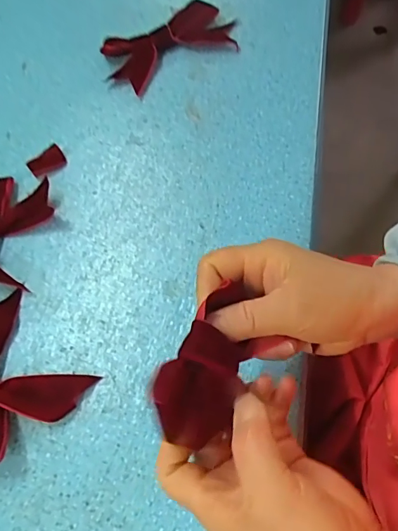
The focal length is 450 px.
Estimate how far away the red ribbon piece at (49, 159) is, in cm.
43.0
